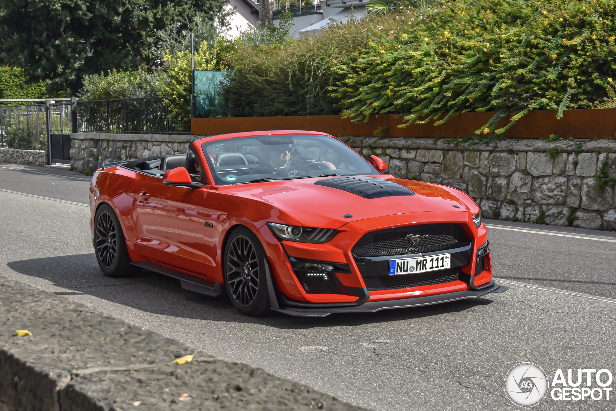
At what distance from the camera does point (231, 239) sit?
545cm

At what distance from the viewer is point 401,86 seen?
562 inches

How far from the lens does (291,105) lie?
18266 mm

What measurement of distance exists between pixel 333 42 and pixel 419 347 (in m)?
13.5

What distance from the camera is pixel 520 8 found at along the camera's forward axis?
554 inches

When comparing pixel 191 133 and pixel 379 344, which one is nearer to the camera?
pixel 379 344

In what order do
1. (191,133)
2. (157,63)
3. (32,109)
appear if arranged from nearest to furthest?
(191,133), (32,109), (157,63)

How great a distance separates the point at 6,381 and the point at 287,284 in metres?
2.26

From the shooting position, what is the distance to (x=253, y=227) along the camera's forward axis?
5199 millimetres

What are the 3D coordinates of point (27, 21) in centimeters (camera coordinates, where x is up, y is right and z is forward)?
(1030, -1570, 3941)

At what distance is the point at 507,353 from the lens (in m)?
4.42

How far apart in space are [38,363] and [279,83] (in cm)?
1602

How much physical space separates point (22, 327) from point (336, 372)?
5.75 feet

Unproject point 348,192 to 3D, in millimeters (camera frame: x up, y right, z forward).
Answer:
(102, 312, 5406)

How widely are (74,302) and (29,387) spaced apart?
1.16 m

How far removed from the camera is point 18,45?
129ft

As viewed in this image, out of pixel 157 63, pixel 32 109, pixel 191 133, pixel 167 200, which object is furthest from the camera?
pixel 157 63

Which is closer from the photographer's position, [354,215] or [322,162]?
[354,215]

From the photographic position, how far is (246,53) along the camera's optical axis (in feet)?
66.4

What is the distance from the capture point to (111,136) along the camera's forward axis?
2506 cm

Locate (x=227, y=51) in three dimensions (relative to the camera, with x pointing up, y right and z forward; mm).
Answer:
(5338, -2790, 24375)

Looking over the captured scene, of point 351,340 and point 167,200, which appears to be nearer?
point 351,340

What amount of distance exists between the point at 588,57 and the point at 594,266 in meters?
5.82
